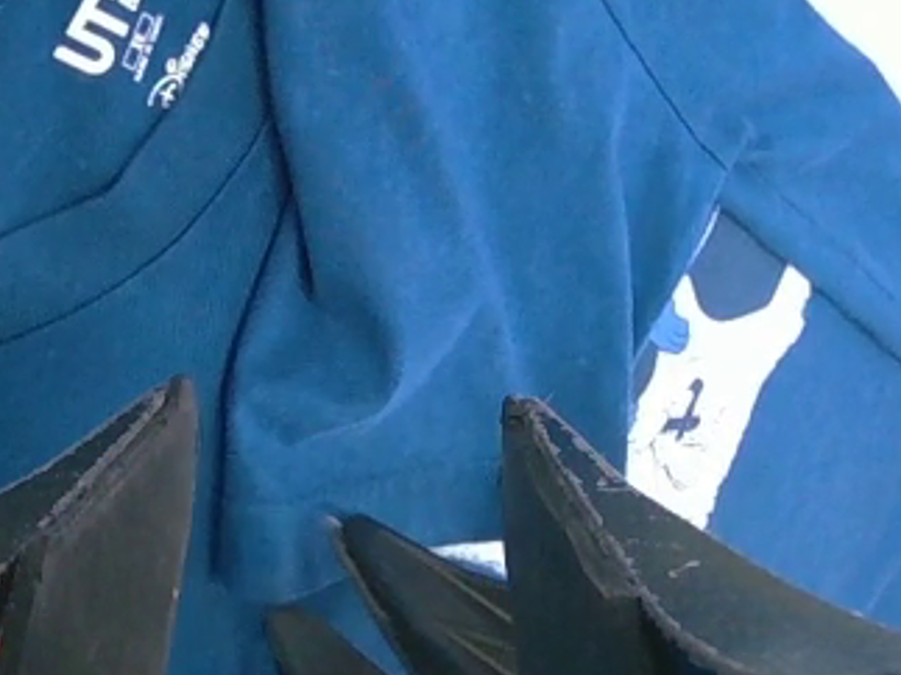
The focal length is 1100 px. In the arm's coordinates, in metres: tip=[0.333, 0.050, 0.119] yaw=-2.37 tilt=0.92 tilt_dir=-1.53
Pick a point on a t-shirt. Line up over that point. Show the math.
T-shirt: pixel (291, 48)
Going straight down, the gripper lands at: (36, 277)
Gap right in the image ≈ 0.057 m
Gap up in the image ≈ 0.046 m
Image right, in the arm's axes = (cos(yaw), sin(yaw)) = (cos(-2.37), sin(-2.37)) = (-0.717, -0.697)
Image up, in the arm's axes = (-sin(yaw), cos(yaw)) = (0.697, -0.717)
Move = gap right * image right + gap up * image up = 0.057 * (-0.717, -0.697) + 0.046 * (0.697, -0.717) = (-0.009, -0.073) m
New position = tip + move = (0.333, 0.050) + (-0.009, -0.073) = (0.324, -0.023) m
Length of the move = sqrt((-0.009)^2 + (-0.073)^2) = 0.074 m
Lined up to begin with (within 0.02 m)? 0.074 >= 0.02, so no
